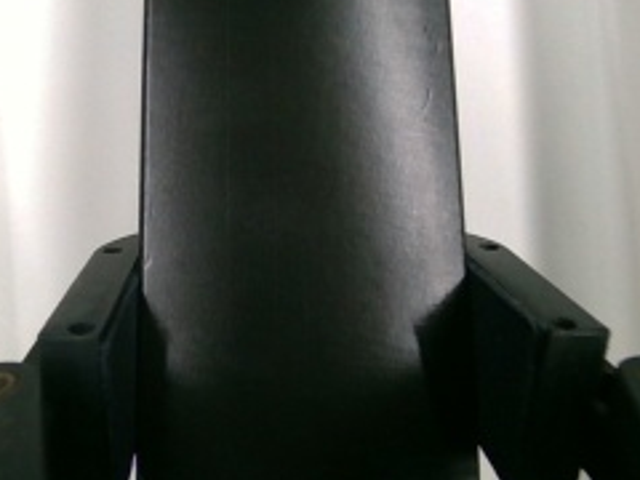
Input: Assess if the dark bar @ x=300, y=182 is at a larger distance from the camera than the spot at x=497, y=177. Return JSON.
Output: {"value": false}
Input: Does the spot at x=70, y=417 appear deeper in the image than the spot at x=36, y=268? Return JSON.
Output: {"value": false}
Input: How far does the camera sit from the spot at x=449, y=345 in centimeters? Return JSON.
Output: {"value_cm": 8.3}
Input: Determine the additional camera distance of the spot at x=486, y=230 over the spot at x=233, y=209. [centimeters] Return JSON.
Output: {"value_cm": 9.0}
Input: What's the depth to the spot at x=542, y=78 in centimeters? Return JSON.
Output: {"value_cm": 17.3}
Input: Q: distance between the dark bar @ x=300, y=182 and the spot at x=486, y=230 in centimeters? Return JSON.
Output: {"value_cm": 10.1}
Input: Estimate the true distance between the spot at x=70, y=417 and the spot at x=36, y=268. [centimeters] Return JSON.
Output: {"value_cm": 9.5}
